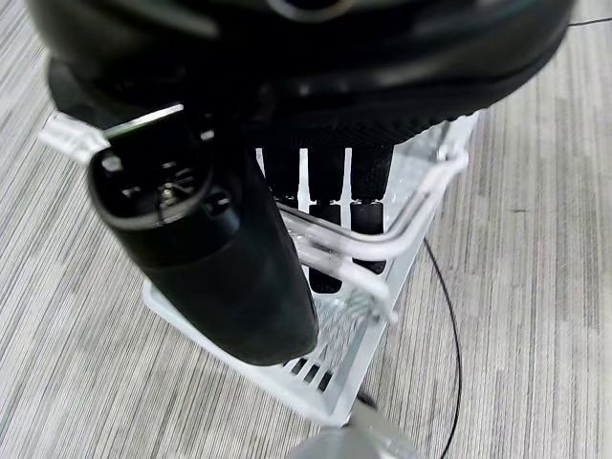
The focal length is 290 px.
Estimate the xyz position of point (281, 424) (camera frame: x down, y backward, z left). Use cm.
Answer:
(36.1, -56.6, 4.6)

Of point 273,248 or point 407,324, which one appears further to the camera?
point 407,324

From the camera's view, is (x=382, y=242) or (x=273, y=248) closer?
(x=273, y=248)

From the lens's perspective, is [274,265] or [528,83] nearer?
[274,265]

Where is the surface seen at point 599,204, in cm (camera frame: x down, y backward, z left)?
(-9.1, -73.1, -75.1)

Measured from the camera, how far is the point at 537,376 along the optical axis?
0.614 m

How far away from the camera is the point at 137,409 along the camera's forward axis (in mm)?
566

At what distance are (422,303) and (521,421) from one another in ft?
0.977

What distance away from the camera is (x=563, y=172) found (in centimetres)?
75.2

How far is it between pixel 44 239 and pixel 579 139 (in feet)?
4.546

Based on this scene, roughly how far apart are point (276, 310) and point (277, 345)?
1.5 centimetres

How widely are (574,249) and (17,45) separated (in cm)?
160.8

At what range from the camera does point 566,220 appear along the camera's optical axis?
2.340 ft

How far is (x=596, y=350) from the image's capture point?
2.074 feet

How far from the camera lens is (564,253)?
0.688 metres

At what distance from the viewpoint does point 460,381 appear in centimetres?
60.7

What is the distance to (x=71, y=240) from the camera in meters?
0.661
